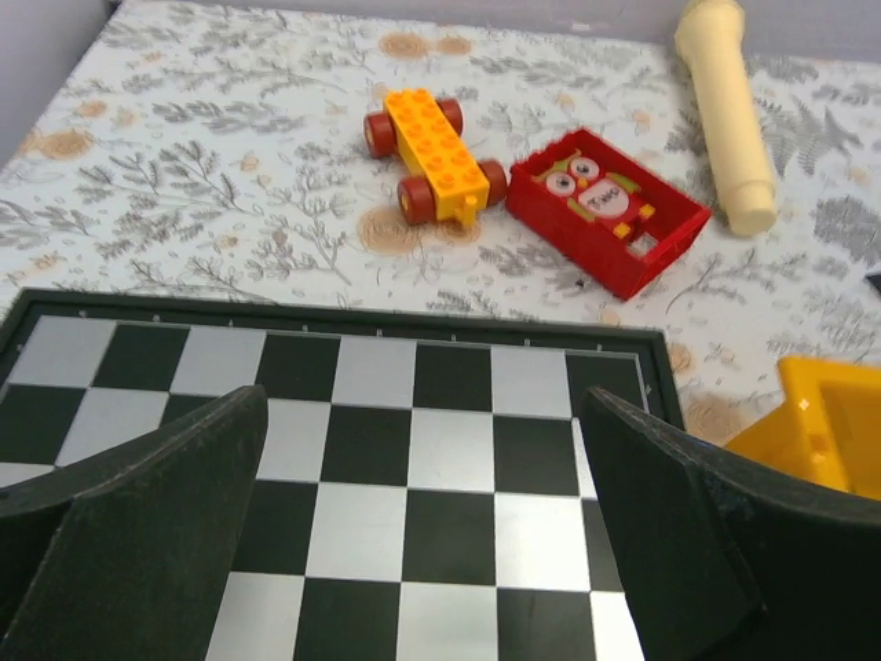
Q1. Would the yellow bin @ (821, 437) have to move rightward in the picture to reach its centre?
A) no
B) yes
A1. A)

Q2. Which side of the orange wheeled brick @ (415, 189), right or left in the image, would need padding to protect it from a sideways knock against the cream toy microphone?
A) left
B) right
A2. B)

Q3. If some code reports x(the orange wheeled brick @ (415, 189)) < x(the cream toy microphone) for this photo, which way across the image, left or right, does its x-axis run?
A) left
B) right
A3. B)

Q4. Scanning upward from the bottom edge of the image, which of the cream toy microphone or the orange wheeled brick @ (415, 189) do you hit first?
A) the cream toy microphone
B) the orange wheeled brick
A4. B)

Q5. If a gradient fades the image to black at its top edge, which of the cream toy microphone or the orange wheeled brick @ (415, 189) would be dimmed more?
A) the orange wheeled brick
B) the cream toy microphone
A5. B)

